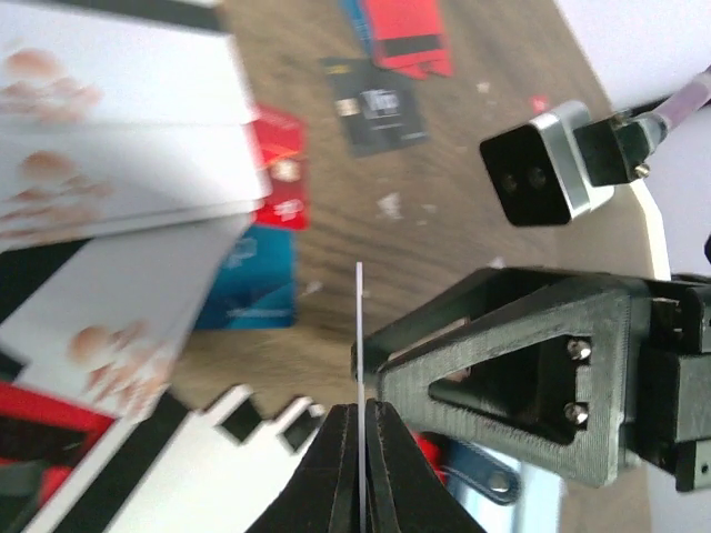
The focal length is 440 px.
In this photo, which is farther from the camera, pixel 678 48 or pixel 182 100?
pixel 678 48

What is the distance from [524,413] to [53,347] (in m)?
0.160

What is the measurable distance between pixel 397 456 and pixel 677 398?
0.109 m

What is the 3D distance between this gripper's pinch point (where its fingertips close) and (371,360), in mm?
71

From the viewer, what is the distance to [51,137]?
0.126 m

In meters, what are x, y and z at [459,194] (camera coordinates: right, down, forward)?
(0.072, -0.055, 0.315)

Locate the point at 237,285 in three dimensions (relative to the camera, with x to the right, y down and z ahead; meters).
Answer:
(-0.048, 0.006, 0.169)

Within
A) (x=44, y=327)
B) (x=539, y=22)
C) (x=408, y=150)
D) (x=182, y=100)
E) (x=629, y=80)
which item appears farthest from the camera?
(x=629, y=80)

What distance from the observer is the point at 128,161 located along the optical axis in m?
0.141

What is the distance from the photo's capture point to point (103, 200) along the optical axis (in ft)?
0.439

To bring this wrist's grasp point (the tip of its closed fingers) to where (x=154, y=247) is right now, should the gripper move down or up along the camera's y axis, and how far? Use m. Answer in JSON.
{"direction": "up", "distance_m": 0.042}

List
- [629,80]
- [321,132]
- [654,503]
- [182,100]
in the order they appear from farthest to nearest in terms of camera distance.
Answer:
[629,80], [654,503], [321,132], [182,100]

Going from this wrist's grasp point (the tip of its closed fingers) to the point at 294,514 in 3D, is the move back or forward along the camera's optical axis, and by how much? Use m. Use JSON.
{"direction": "back", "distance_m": 0.042}

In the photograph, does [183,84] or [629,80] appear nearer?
[183,84]

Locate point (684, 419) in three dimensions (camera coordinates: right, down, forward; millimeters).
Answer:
(98, 45, 129)

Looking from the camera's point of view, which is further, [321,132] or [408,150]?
[408,150]

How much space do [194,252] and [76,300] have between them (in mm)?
41

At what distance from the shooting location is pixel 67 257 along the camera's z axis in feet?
0.412

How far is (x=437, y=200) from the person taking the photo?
0.291m

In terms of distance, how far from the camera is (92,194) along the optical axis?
132mm

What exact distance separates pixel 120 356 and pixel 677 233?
850 mm

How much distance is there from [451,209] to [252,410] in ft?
0.651

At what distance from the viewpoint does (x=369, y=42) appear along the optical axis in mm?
257

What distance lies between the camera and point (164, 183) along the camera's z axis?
0.489 feet

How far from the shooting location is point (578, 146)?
5.94 inches

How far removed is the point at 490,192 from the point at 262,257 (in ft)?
0.772

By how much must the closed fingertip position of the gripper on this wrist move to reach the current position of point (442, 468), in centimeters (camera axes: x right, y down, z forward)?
(4.6, 7.8, 15.2)
